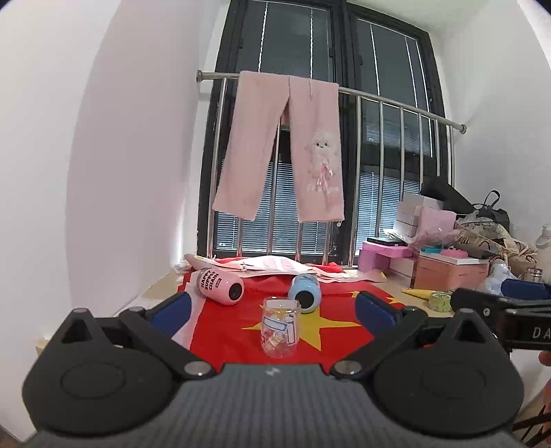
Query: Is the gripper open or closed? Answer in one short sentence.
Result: The gripper is open.
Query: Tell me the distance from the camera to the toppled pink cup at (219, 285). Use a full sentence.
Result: From the look of it, the toppled pink cup at (219, 285) is 609 mm from the camera.
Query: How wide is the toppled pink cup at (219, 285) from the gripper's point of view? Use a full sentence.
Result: To fit around the toppled pink cup at (219, 285), the fingers should spread 81 mm.
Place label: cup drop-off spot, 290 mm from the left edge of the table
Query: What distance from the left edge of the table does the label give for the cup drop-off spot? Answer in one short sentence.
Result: The label gives 290 mm from the left edge of the table.
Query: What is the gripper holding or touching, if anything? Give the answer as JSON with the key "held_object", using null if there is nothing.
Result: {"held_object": null}
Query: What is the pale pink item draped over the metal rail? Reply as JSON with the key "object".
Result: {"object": "cloth"}
